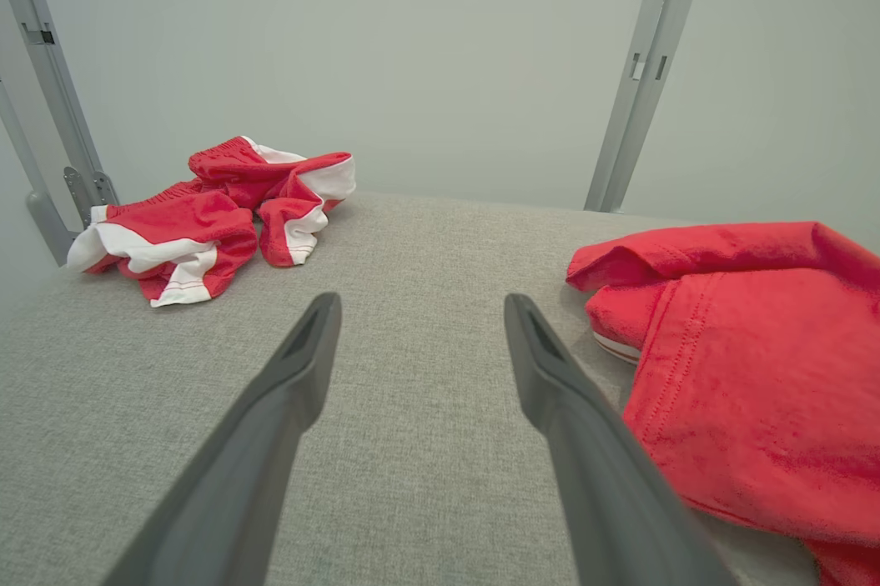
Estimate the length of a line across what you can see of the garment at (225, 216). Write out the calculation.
Physical span ≈ 21.9 cm
Opposite edges: (82, 271), (354, 168)
Span in the image = √((354 - 82)² + (271 - 168)²) = 291 px
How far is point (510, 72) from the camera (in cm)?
61.7
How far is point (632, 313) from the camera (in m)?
0.23
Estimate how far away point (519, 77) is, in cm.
61.9
